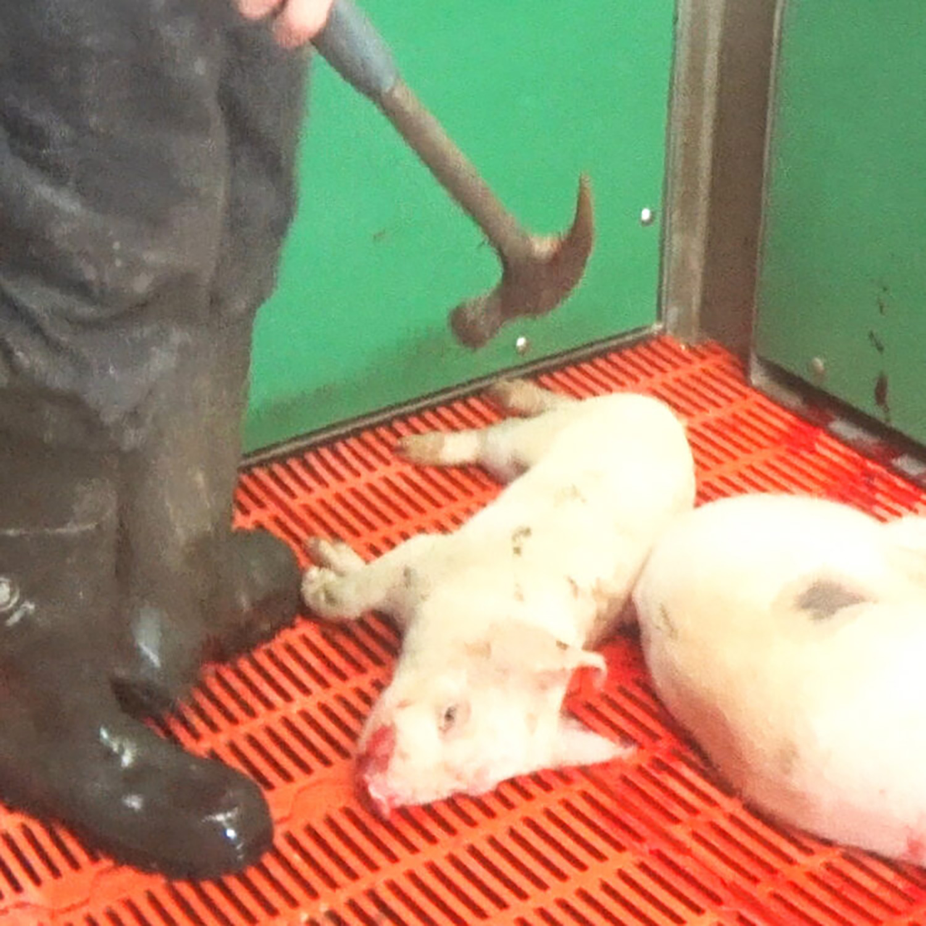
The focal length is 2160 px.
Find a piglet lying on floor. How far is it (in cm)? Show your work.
Position in the image: (510, 592)
Edges: (381, 810), (625, 396)
Apparent size = sqrt((625 - 381)**2 + (810 - 396)**2) = 481 px
Physical size ~ 36.9 cm
Depth = focal length * physical size / apparent size = 2160 * 36.9 / 481 = 165.7 cm
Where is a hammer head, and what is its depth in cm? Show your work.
Position in the image: (529, 278)
Edges: (461, 342), (592, 218)
Apparent size = sqrt((592 - 461)**2 + (342 - 218)**2) = 180 px
Physical size ~ 14.0 cm
Depth = focal length * physical size / apparent size = 2160 * 14.0 / 180 = 168.0 cm
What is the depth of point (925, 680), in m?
1.464
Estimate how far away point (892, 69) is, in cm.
182.2
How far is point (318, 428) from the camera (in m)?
1.967
